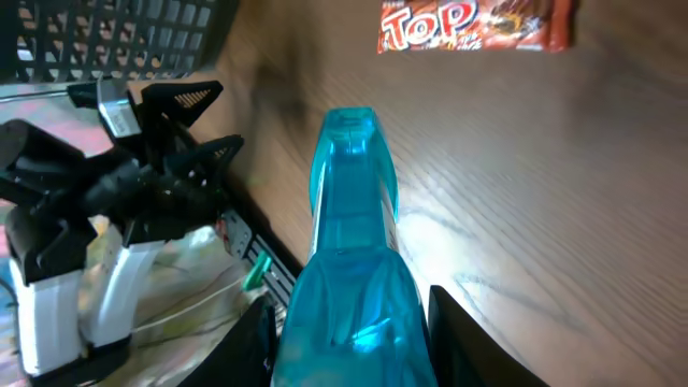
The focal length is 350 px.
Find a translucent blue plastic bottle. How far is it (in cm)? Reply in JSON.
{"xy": [352, 344], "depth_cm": 7.4}
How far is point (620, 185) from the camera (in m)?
0.265
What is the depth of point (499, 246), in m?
0.326
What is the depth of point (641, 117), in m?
0.252
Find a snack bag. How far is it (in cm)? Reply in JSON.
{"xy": [424, 25], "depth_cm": 31.7}
